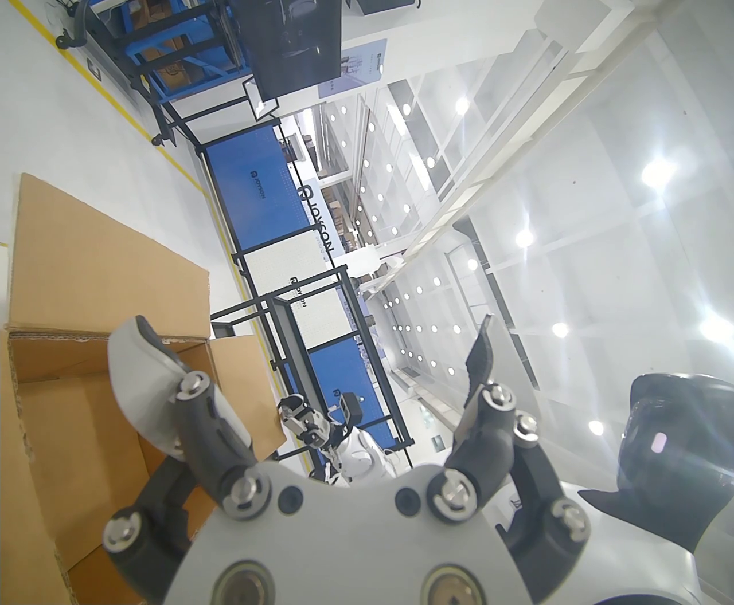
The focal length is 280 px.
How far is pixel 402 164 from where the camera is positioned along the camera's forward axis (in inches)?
219.94

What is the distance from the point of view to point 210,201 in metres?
3.19

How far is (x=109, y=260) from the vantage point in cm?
25.9

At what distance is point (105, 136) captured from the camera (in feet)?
5.26

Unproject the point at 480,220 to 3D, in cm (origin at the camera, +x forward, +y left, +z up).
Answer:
(601.6, -287.4, 192.2)

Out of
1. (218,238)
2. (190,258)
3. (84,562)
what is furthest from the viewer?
(218,238)

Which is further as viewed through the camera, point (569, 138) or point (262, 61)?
point (569, 138)

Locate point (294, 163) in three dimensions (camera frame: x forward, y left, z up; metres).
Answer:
(3.395, 0.705, 1.802)

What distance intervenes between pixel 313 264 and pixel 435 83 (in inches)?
164.47

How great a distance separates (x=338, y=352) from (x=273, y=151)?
2.63 meters

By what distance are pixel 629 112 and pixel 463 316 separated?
13.721 feet

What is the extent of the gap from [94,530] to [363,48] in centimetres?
411.6

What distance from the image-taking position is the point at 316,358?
3.30 metres

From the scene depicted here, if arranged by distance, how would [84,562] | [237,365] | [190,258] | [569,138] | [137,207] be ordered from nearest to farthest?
[84,562] → [237,365] → [137,207] → [190,258] → [569,138]

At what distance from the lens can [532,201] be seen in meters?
4.99

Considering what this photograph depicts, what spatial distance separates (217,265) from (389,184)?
4485 mm

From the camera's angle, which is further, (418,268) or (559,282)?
(418,268)

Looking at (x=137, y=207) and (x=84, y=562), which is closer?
(x=84, y=562)

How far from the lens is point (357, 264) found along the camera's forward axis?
18.247 ft

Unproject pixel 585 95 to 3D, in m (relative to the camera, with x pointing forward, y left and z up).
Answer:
(3.562, -3.333, 3.008)

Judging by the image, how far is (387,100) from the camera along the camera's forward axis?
5.04 metres

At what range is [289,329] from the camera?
1.32m

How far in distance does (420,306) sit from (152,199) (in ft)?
17.96
